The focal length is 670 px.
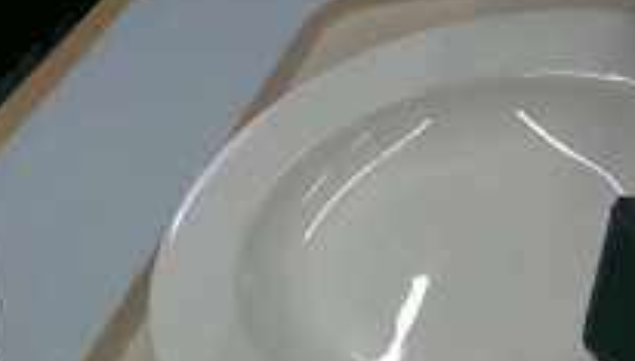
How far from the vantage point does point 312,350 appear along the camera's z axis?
23.1cm

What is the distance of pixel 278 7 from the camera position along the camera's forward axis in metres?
0.473

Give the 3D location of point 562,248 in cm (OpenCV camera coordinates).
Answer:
(8.2, 2.4, 23.7)

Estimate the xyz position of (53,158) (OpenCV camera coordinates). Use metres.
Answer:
(-0.171, -0.014, 0.422)

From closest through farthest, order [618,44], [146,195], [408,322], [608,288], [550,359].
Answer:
[608,288]
[550,359]
[408,322]
[618,44]
[146,195]

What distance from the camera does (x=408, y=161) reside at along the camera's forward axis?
11.24 inches

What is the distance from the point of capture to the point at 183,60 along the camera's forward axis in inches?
18.27

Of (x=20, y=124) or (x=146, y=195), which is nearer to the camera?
(x=146, y=195)

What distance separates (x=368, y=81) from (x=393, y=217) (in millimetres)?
61

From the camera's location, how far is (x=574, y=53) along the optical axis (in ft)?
0.867

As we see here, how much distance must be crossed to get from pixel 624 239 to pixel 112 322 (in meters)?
0.221

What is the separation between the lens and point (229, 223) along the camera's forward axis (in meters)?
0.257

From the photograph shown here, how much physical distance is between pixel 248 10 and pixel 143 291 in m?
0.269

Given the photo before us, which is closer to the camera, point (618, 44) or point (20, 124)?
point (618, 44)

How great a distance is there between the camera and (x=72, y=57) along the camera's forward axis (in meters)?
0.583

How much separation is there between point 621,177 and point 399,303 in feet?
0.284

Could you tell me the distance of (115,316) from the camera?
0.881ft

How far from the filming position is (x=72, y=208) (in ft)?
1.210

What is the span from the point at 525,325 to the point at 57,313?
21.0cm

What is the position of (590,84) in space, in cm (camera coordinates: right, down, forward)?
(9.6, -3.3, 25.6)

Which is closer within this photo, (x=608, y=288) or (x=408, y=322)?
(x=608, y=288)

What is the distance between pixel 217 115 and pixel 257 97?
0.129 ft

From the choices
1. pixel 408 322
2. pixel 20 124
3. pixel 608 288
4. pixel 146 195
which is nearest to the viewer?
pixel 608 288
